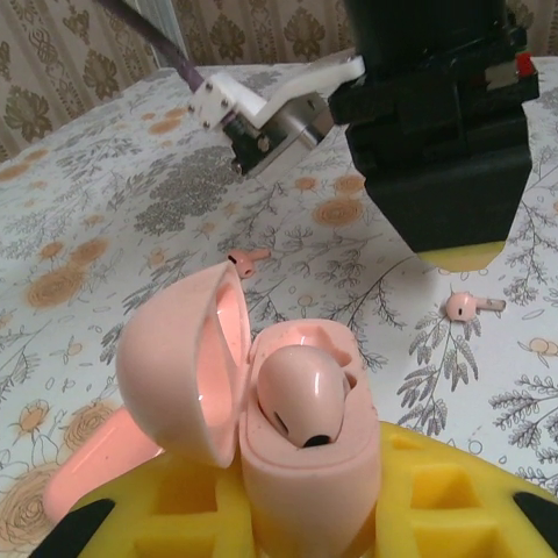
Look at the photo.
Q1. Does the width of the earbud at column 302, row 383 exceed 3 cm? Write 1 for yes and 0 for no.
A1. 0

Q2. Camera distance of the coral-pink charging case?
A2. 5.6 cm, roughly.

Q3. Report the point-to-point distance between the earbud at column 302, row 383 and the coral-pink charging case at column 188, row 363.
A3. Looks like 1.6 cm.

